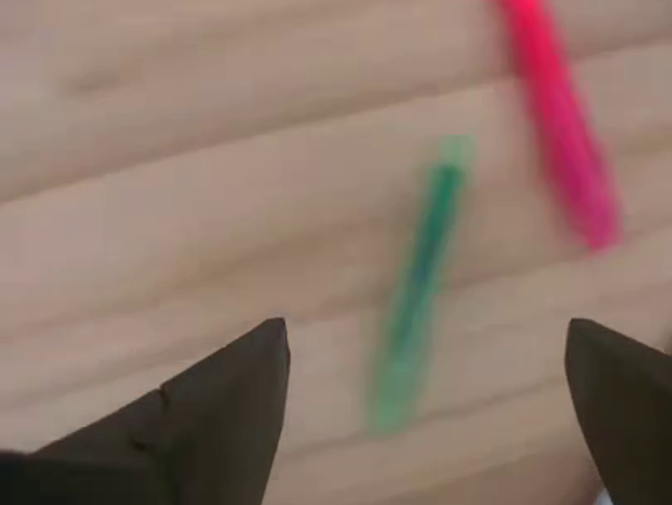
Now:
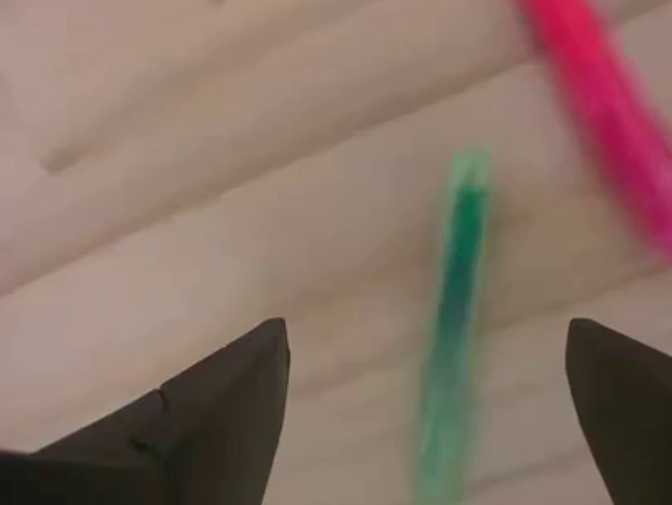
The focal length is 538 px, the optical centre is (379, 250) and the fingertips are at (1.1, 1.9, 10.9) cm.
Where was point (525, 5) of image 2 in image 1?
[508, 33]
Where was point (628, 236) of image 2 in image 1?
[557, 226]
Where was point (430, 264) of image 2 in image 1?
[399, 229]
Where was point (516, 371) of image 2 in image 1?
[465, 323]
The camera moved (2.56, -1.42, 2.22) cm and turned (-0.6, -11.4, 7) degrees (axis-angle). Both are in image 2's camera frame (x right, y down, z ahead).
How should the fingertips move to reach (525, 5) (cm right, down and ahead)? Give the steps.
Match in image 1: (508, 33)
Lens distortion: small
Without the rotation = (508, 33) rotated by (0.6, 11.4, -7) degrees = (598, -10)
Disparity in x = 598 - 525 = 73 px
Pixels from centre = 598 - 379 = 219 px
Depth = (focal length * move right - pixels from centre * move ahead) / disparity = (538 * 2.56 - 219 * 2.22) / 73 = (1377.28 - 486.18) / 73 = 891.1 / 73 = 12.2 cm
Right of the camera = (x - centre x) * depth / focal length = (525 - 379) * 12.2 / 538 = 3.3 cm
Down from the camera = (y - centre y) * depth / focal length = (5 - 250) * 12.2 / 538 = -5.6 cm
Offset = (right, down, depth) - fingertips = (3.3, -5.6, 12.2) - (1.1, 1.9, 10.9) = (2.2, -7.5, 1.3) cm
Would the fingertips close on that exact spot? no
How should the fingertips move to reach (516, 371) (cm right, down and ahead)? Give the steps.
Match in image 1: (465, 323)
Lens distortion: small
Without the rotation = (465, 323) rotated by (0.6, 11.4, -7) degrees = (588, 303)
Disparity in x = 588 - 516 = 72 px
Pixels from centre = 588 - 379 = 209 px
Depth = (focal length * move right - pixels from centre * move ahead) / disparity = (538 * 2.56 - 209 * 2.22) / 72 = (1377.28 - 463.98) / 72 = 913.3 / 72 = 12.7 cm
Right of the camera = (x - centre x) * depth / focal length = (516 - 379) * 12.7 / 538 = 3.2 cm
Down from the camera = (y - centre y) * depth / focal length = (371 - 250) * 12.7 / 538 = 2.9 cm
Offset = (right, down, depth) - fingertips = (3.2, 2.9, 12.7) - (1.1, 1.9, 10.9) = (2.1, 1.0, 1.8) cm
Would the fingertips close on that exact spot? maybe
